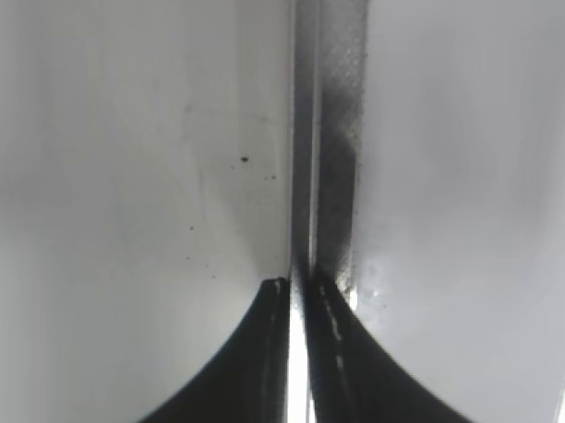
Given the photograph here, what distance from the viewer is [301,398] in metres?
0.133

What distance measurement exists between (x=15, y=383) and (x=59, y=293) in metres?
0.034

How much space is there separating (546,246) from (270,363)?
7.5cm

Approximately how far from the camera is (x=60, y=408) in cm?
13.5

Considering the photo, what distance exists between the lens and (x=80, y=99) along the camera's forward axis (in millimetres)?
103

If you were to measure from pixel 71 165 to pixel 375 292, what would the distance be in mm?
80

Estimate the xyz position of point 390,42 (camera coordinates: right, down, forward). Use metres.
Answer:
(0.022, -0.035, 0.093)

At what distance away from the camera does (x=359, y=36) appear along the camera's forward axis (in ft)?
0.303

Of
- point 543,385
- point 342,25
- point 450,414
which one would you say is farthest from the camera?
point 543,385

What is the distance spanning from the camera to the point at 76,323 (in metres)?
0.124

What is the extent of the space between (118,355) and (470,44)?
0.117 metres

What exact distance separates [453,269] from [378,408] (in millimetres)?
56

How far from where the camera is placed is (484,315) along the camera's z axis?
4.69 inches

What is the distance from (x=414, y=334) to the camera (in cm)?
12.0

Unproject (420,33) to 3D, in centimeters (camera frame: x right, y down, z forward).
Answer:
(2.8, -3.6, 9.2)

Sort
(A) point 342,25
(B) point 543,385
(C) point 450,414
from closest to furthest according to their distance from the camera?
(C) point 450,414, (A) point 342,25, (B) point 543,385

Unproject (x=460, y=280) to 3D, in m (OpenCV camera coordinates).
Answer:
(0.044, 0.017, 0.114)

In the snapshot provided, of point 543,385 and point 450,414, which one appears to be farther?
point 543,385

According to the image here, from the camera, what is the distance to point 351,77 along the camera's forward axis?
0.313 feet

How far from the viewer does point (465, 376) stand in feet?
0.413

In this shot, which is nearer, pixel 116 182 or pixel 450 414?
pixel 450 414

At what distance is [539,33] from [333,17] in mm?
43

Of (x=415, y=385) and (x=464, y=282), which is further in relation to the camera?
(x=464, y=282)
